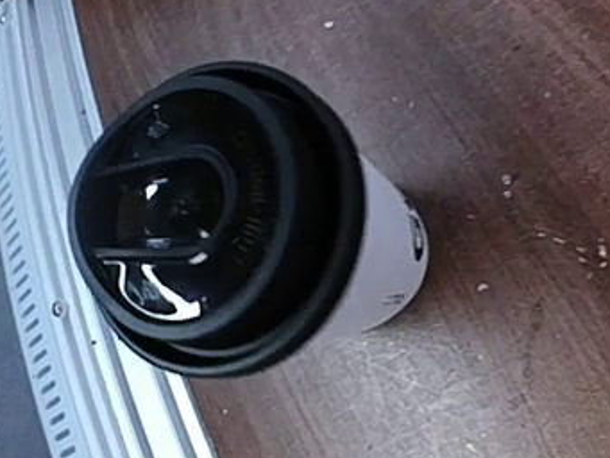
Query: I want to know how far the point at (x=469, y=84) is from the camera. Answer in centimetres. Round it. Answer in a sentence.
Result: Seen from the camera, the point at (x=469, y=84) lies at a depth of 25 centimetres.
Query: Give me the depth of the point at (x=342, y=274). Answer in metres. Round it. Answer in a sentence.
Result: The point at (x=342, y=274) is at a depth of 0.15 metres.
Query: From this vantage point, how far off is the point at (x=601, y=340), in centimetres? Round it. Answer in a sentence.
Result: Measured from the camera, the point at (x=601, y=340) is 21 centimetres away.
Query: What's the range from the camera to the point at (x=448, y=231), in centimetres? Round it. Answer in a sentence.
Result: The range from the camera to the point at (x=448, y=231) is 25 centimetres.
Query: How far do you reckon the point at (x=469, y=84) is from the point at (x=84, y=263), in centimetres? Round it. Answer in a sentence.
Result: The real-world distance between the point at (x=469, y=84) and the point at (x=84, y=263) is approximately 17 centimetres.
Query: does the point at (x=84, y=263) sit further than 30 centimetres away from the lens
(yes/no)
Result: no
